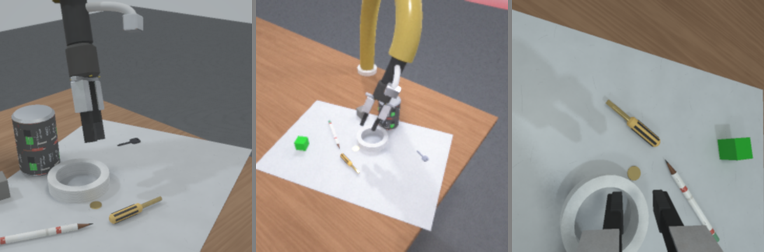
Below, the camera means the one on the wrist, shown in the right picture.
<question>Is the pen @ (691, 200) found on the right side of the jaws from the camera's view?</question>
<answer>Yep.</answer>
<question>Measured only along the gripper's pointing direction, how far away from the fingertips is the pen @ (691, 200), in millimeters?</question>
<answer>110</answer>
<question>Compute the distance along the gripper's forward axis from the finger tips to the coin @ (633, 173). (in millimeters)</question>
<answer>99</answer>
